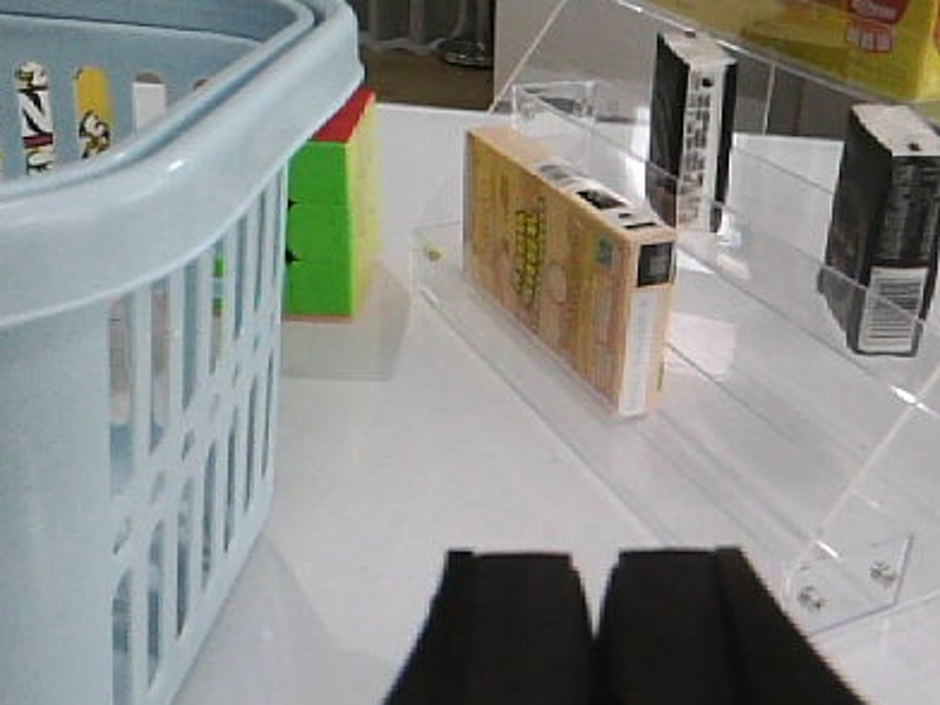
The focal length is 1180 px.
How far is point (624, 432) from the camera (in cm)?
49.4
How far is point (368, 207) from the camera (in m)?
0.598
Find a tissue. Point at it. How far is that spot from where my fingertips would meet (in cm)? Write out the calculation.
Where the fingertips would meet: at (603, 643), depth ≈ 11.7 cm
Tissue: at (883, 231), depth ≈ 38.3 cm
Forward = object depth - fingertip depth = 38.3 - 11.7 = 26.6 cm
Right of the fingertips ≈ 9.8 cm
Down from the fingertips ≈ -6.1 cm
Distance = sqrt(forward^2 + right^2 + down^2) = sqrt(26.6^2 + 9.8^2 + (-6.1)^2) = 29.0 cm
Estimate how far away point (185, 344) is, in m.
0.289
